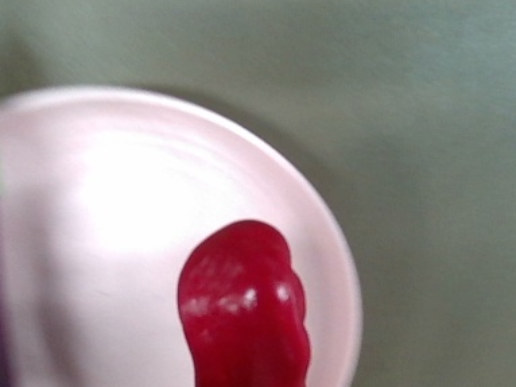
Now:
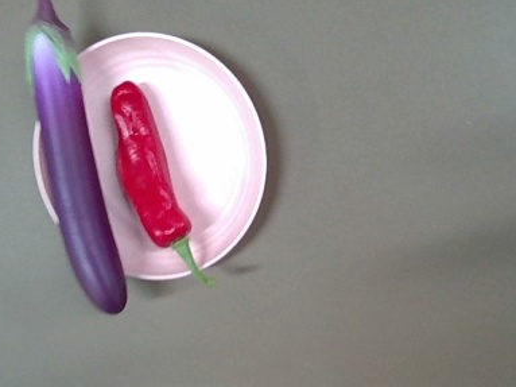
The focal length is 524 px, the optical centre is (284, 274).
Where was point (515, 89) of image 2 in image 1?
out of view
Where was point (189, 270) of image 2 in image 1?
out of view
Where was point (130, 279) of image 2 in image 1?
out of view
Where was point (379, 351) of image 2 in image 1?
out of view
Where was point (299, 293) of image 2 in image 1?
out of view
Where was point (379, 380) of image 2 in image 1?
out of view
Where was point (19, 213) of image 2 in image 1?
out of view
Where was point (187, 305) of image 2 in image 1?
out of view
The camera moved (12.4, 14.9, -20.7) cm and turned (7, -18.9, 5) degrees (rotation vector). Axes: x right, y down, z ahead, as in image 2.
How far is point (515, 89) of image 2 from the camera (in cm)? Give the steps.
Same point in image 1: out of view, so can't triangulate
Depth by eye ≈ 40.4 cm
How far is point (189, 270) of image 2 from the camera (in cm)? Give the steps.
Same point in image 1: out of view, so can't triangulate
Depth by eye ≈ 45.3 cm
